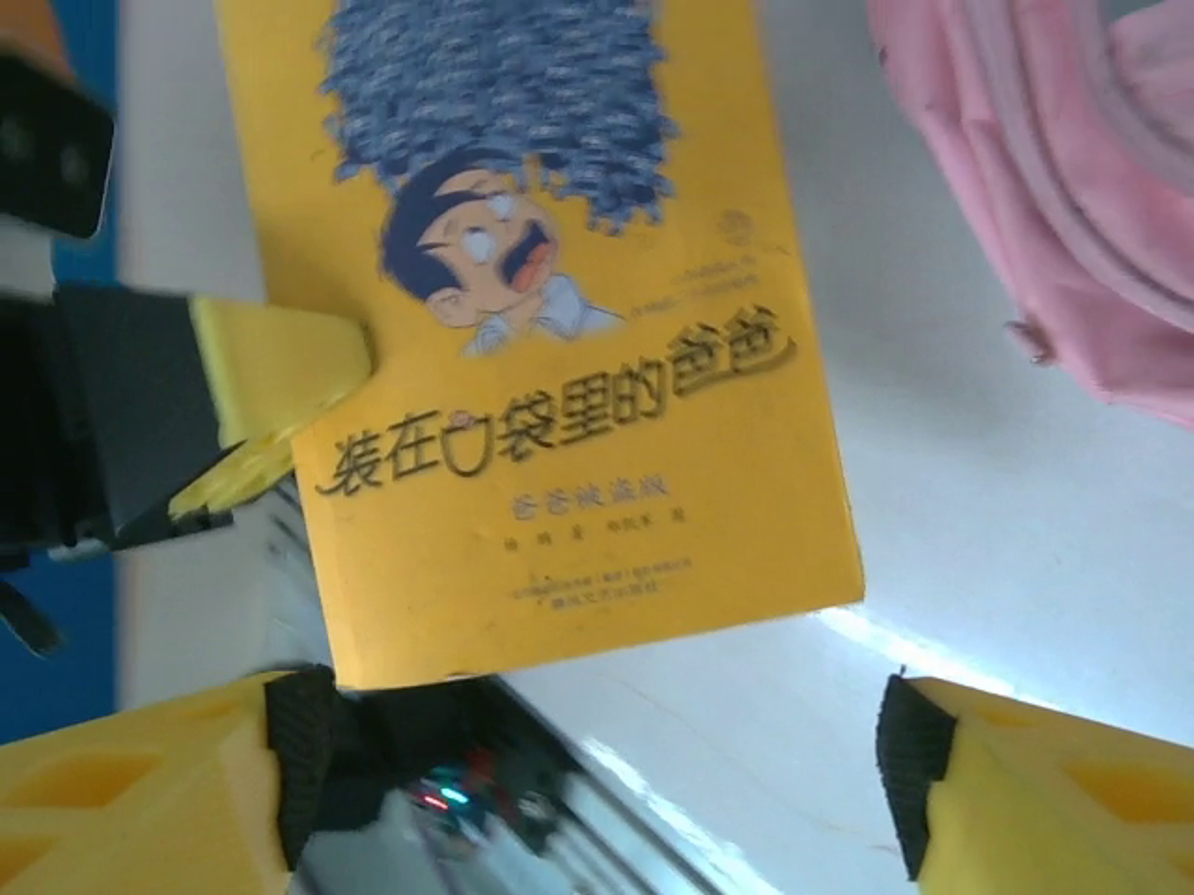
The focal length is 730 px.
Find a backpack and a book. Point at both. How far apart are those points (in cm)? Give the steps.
Backpack: pixel (1051, 110), depth ≈ 16.5 cm
Book: pixel (583, 461), depth ≈ 16.8 cm
Difference across the image ≈ 13.4 cm
Depth difference = 16.8 - 16.5 = 0.3 cm
Total distance = sqrt(difference across the image^2 + depth difference^2) = sqrt(13.4^2 + 0.3^2) = 13.4 cm
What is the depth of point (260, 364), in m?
0.164
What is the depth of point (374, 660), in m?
0.180
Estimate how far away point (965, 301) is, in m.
0.236
